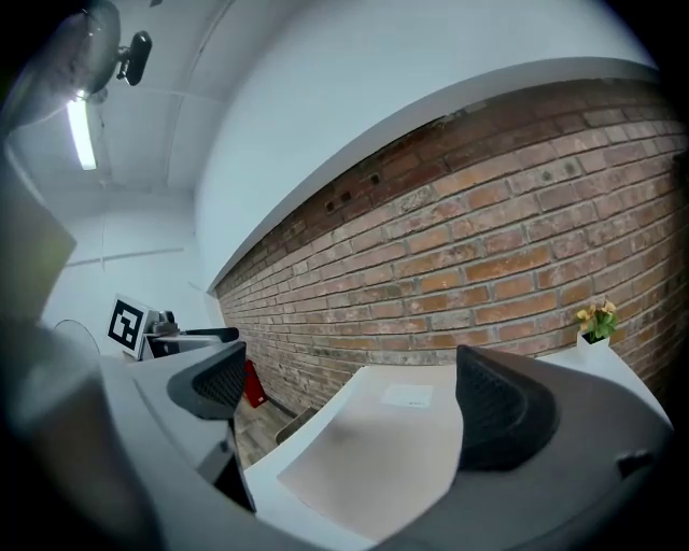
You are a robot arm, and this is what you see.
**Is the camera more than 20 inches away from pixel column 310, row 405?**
yes

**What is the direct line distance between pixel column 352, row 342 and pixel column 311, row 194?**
Just about 22.9 inches.

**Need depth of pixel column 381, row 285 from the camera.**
Depth: 19.9 inches.

